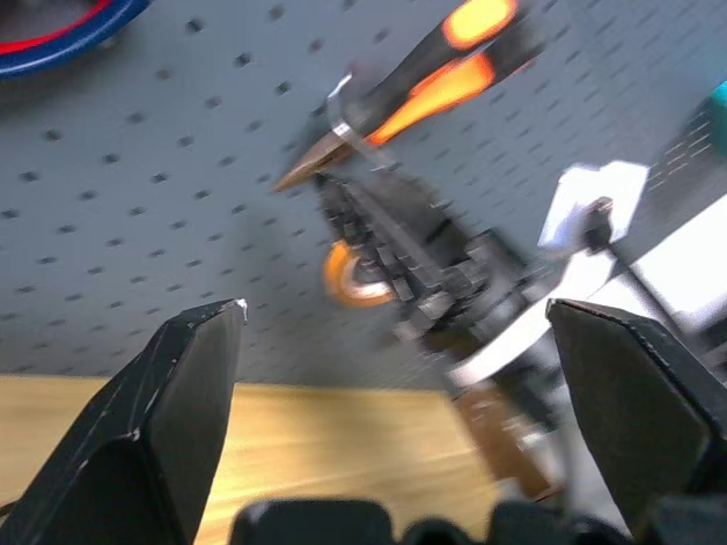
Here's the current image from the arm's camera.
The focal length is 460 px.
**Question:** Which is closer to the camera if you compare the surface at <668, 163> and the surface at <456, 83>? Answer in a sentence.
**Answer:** Pretty sure it's the surface at <456, 83>.

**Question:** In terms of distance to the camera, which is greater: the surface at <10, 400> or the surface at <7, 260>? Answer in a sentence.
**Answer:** The surface at <10, 400> is deeper.

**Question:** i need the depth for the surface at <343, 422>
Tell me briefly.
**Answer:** 47 centimetres.

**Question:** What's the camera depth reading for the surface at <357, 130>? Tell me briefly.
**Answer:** Looks like 22 centimetres.

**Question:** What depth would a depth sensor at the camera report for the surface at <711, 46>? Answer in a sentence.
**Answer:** The camera is 36 centimetres from the surface at <711, 46>.

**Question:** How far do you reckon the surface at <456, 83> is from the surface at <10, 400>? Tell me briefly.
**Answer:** Roughly 32 centimetres.

